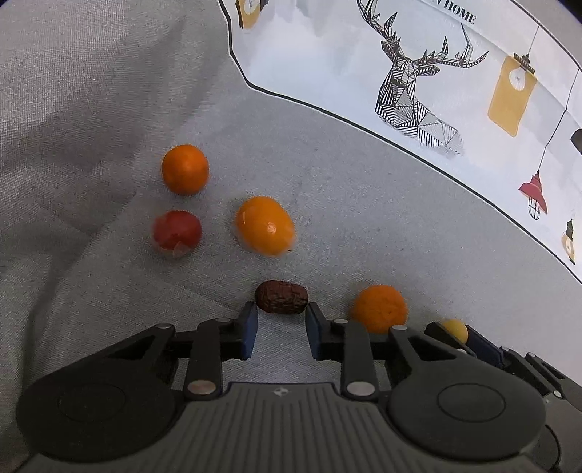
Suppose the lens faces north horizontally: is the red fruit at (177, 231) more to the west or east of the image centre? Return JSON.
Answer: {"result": "west"}
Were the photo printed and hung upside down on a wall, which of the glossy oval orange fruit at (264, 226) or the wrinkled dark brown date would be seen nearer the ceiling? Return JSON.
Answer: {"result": "the wrinkled dark brown date"}
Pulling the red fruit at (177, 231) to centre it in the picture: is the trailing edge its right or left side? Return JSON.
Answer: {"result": "left"}
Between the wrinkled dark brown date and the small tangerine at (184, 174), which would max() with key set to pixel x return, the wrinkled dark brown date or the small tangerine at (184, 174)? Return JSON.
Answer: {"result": "the wrinkled dark brown date"}
